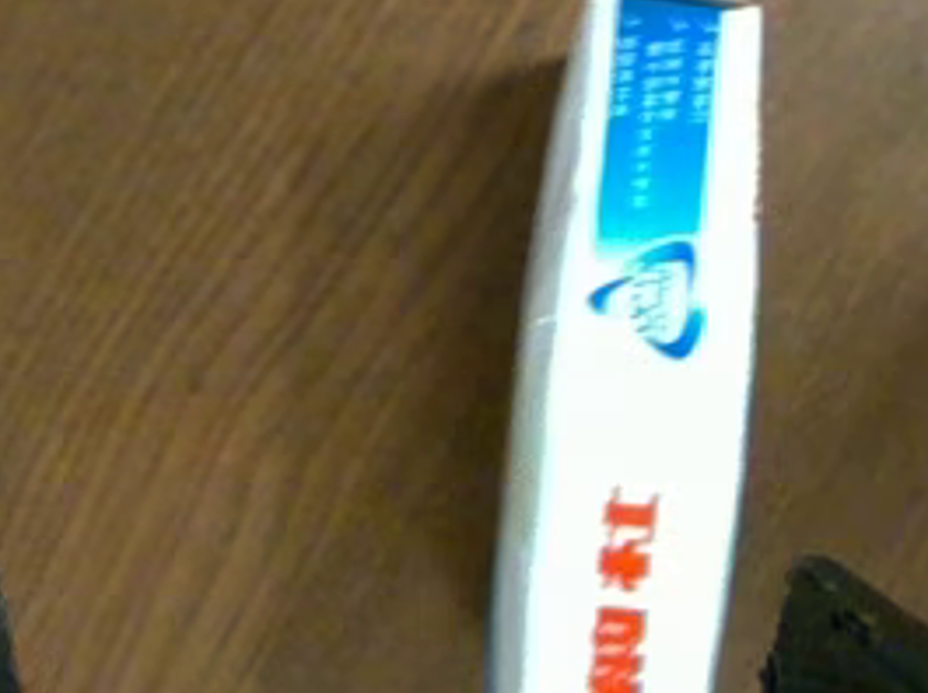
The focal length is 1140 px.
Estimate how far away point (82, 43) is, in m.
0.223
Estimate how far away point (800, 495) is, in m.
0.203
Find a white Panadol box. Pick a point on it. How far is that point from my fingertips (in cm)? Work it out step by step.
Where the fingertips would meet: at (393, 621), depth ≈ 9.5 cm
White Panadol box: at (628, 432), depth ≈ 15.8 cm
Ahead = object depth - fingertip depth = 15.8 - 9.5 = 6.3 cm
Right of the fingertips ≈ 3.2 cm
Down from the fingertips ≈ -0.4 cm
Total distance = sqrt(ahead^2 + right^2 + down^2) = sqrt(6.3^2 + 3.2^2 + (-0.4)^2) = 7.1 cm
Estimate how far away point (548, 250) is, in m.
0.165
